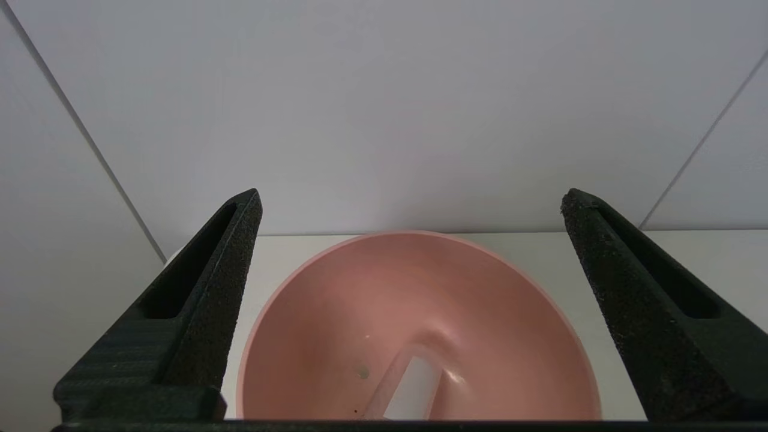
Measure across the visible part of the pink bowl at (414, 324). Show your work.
Real size ≈ 14.5 cm
Opposite edges: (254, 325), (570, 325)
Size in the image = 570 - 254 = 316 px
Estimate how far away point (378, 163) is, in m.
0.27
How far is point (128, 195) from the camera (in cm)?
27.0
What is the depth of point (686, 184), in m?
0.30
